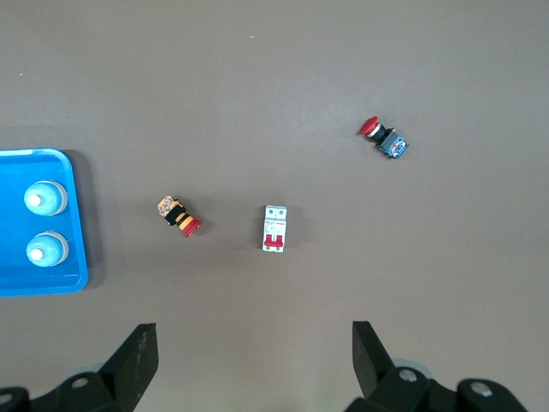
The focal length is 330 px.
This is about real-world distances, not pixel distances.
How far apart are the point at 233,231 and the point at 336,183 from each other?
0.678 feet

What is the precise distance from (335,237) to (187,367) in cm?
39.4

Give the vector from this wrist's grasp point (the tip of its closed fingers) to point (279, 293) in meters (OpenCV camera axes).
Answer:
(0.016, 0.105, 0.468)

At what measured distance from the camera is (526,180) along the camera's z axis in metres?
0.595

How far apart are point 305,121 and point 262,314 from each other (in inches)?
14.55

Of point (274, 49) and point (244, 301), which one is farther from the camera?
point (244, 301)

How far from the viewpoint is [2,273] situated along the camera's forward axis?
24.71 inches

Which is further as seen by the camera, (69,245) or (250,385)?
(250,385)

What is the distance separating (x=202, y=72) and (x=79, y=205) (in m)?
0.330

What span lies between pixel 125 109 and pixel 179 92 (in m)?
0.101

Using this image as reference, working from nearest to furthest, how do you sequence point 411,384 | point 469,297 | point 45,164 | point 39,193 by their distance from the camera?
1. point 411,384
2. point 39,193
3. point 45,164
4. point 469,297

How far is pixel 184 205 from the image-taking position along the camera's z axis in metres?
0.605

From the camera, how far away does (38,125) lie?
0.585m

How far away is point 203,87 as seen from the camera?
0.573 metres

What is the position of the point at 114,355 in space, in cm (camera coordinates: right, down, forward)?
(-5.9, 5.4, 12.0)

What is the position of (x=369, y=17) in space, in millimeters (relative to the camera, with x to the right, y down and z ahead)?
(156, -319, 553)

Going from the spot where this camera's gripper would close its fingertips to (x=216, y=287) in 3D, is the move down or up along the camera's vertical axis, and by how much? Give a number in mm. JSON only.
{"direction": "down", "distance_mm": 93}

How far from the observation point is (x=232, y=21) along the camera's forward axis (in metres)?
0.555

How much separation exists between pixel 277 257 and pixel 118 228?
0.299 m

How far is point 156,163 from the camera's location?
0.594 m

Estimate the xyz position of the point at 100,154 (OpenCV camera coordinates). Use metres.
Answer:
(-0.316, -0.094, 0.593)

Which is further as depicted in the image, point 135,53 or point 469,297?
point 469,297

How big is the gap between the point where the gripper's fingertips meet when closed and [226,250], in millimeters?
462

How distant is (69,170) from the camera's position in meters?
0.566

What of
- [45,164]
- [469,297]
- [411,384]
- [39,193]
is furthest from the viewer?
[469,297]

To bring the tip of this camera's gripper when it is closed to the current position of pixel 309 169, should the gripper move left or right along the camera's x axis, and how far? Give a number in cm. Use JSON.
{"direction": "right", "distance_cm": 6.9}

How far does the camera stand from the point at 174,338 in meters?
0.648
